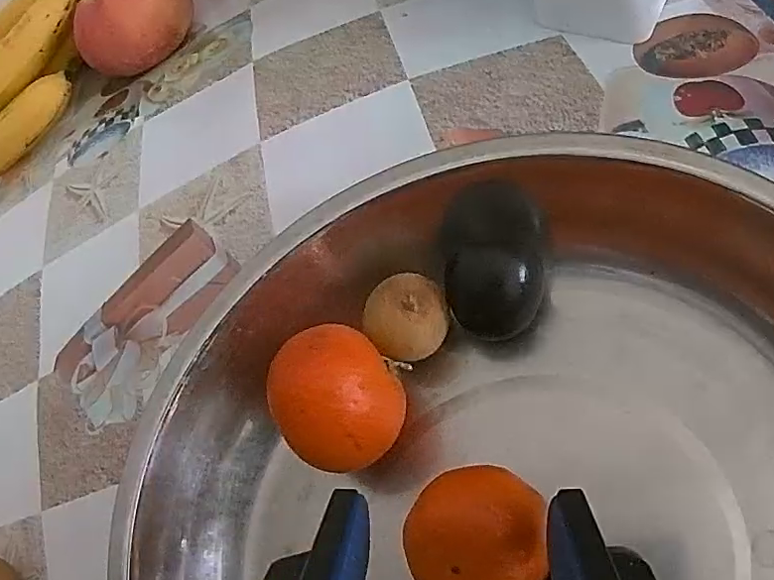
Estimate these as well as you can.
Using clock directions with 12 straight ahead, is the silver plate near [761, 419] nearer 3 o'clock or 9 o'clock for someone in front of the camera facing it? 9 o'clock
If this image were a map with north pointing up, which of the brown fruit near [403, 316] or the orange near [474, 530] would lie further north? the brown fruit
